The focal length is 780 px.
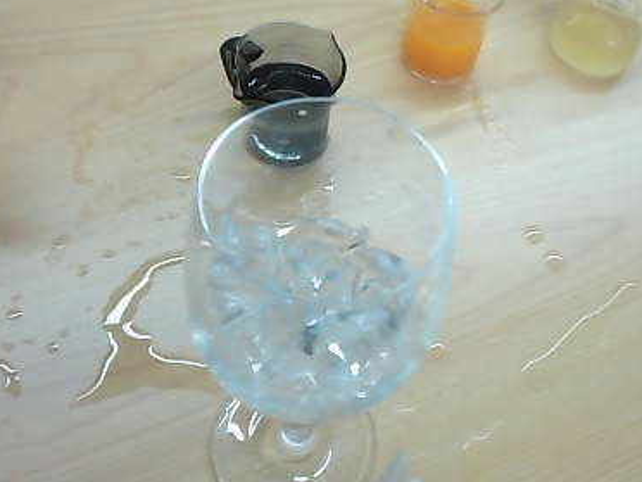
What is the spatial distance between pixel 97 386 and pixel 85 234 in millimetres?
85

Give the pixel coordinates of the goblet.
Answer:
(320,270)

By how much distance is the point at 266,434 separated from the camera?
0.370 metres

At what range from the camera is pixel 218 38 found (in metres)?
0.503

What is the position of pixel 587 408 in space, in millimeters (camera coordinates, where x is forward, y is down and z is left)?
(385, 85, -135)

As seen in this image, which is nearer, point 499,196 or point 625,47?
point 499,196

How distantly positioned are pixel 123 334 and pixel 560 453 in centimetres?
21.9

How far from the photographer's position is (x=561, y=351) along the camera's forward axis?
0.401 metres

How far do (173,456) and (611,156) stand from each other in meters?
0.311

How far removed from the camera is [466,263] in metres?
0.426

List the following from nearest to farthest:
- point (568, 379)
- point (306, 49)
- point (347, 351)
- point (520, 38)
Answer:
point (347, 351) < point (568, 379) < point (306, 49) < point (520, 38)

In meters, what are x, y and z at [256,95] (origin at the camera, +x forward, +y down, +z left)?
(0.436, -0.079, 0.035)

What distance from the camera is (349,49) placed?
508 mm

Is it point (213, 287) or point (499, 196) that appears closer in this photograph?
point (213, 287)

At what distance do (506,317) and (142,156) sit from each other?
0.219m

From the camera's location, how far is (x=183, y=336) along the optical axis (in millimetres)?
394

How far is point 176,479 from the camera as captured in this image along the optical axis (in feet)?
1.171

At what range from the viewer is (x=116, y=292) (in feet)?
1.325
